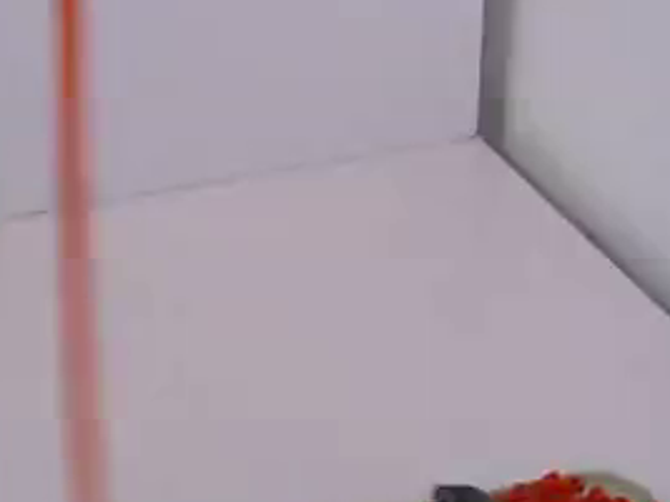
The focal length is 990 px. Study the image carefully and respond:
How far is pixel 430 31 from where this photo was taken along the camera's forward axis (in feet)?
3.028

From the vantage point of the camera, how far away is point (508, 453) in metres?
0.638

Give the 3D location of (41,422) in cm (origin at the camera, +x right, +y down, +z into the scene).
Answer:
(-19.7, 11.6, 64.8)

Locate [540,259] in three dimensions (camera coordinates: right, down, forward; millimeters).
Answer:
(158, 6, 816)

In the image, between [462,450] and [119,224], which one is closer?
[462,450]

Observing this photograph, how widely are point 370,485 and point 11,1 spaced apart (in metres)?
0.475

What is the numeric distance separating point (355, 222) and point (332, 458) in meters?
0.281

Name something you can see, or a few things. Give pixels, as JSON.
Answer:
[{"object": "cable tie", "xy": [74, 181]}]

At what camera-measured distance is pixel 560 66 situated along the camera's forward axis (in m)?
0.875

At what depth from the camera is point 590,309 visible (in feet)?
2.503

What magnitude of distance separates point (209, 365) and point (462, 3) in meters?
0.430

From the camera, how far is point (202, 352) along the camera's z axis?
71.4cm

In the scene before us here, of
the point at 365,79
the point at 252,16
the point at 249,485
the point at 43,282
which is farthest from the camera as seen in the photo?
the point at 365,79

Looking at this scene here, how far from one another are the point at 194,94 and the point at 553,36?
1.032 ft

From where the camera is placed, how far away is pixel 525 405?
26.53 inches

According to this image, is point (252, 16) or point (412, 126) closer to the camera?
point (252, 16)

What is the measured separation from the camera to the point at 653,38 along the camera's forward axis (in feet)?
2.460

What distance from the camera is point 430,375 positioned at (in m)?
0.698
